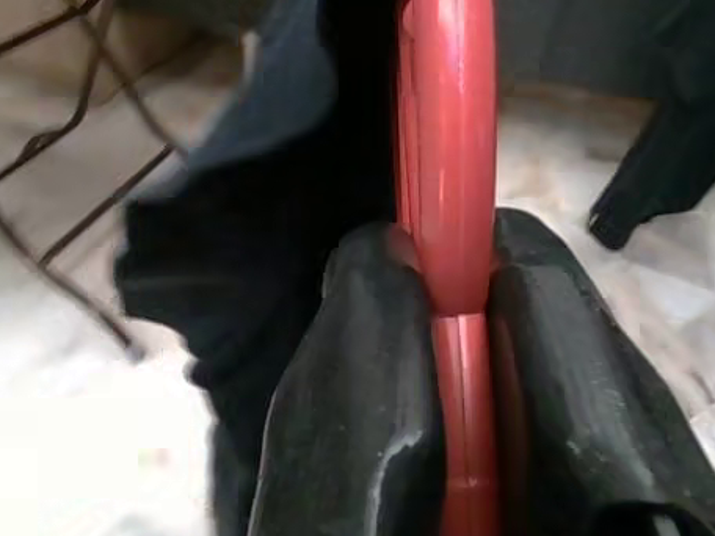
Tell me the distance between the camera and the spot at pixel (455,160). 69 mm
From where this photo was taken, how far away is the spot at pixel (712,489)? 63 mm
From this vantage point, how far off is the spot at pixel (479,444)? 67 mm
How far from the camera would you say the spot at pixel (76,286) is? 1146 mm
